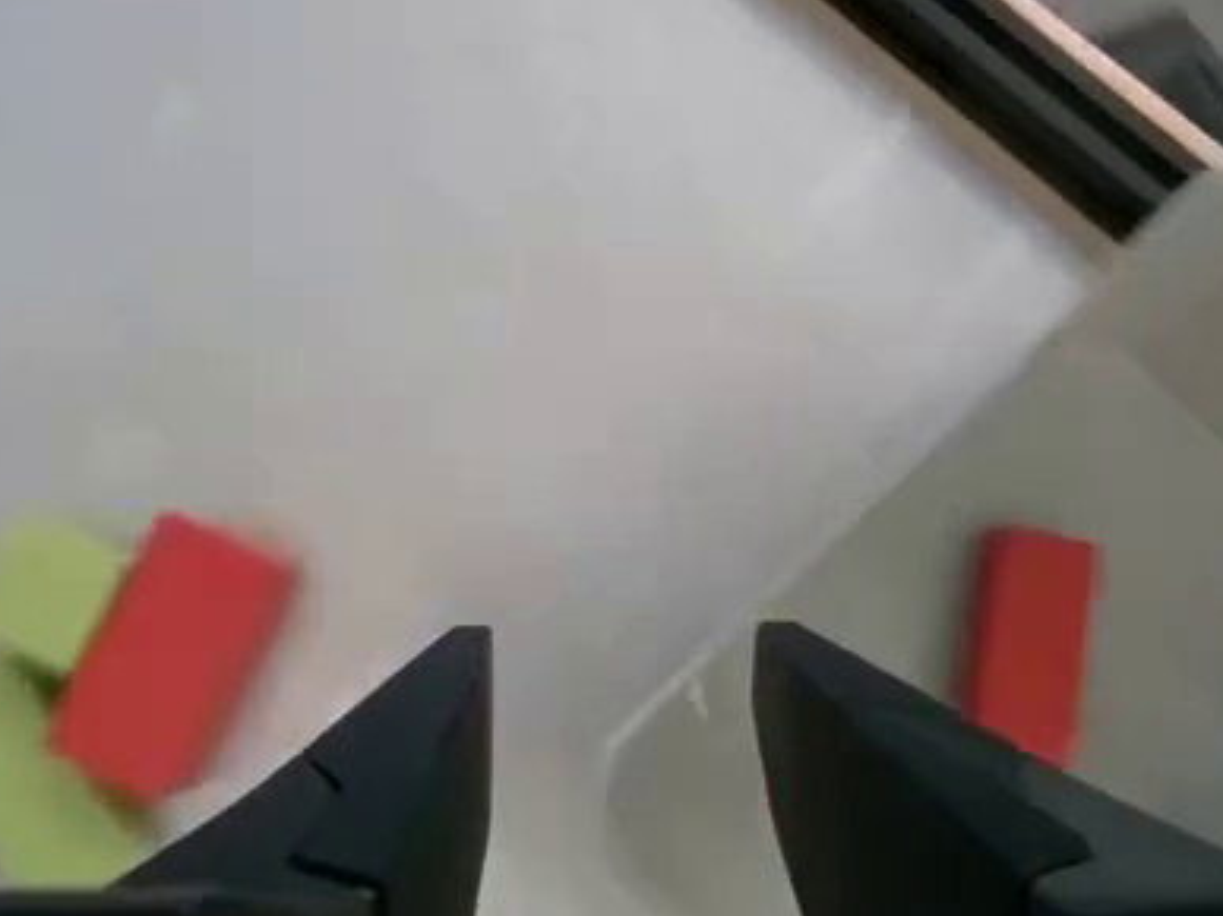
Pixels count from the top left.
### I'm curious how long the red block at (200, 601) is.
close to 6.1 cm

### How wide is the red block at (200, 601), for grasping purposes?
That'd be about 3.5 cm.

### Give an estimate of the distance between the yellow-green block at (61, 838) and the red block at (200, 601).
It's about 6.7 cm.

